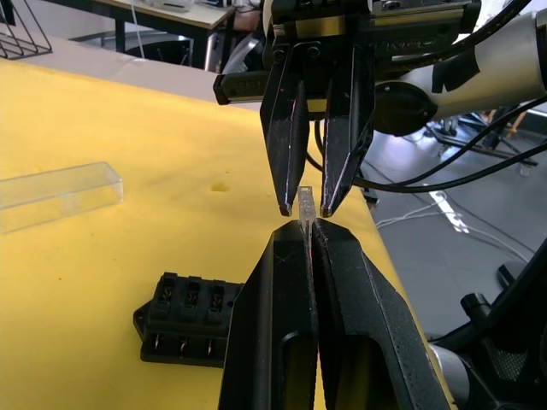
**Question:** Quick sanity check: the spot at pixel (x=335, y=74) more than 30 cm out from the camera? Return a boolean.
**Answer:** False

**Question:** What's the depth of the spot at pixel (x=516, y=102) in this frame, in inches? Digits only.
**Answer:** 10.3

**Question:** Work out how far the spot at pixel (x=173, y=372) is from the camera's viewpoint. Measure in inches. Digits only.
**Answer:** 7.5

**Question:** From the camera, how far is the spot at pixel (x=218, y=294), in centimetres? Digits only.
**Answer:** 20.4

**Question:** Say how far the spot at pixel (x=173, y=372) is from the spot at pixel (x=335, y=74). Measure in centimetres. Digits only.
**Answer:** 17.6

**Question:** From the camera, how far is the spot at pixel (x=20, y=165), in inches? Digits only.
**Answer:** 12.0

